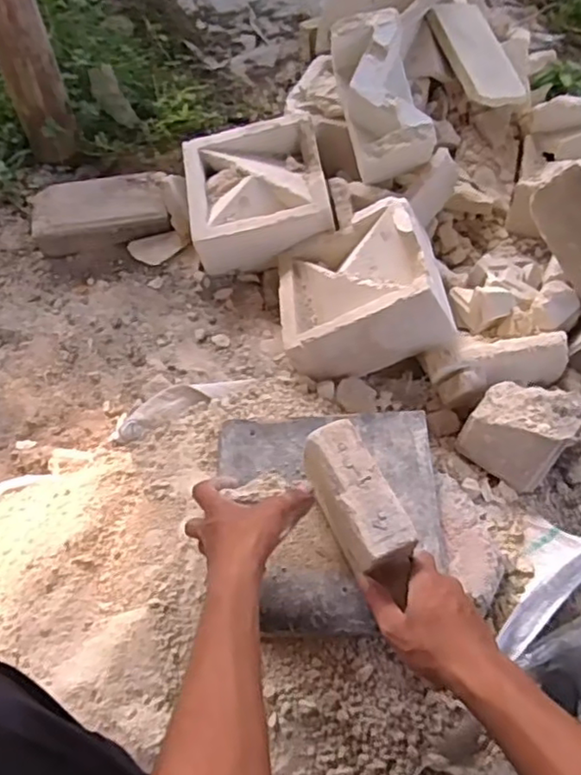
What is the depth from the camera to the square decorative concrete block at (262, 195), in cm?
94.4
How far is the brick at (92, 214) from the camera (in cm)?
99.6
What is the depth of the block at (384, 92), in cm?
90.0
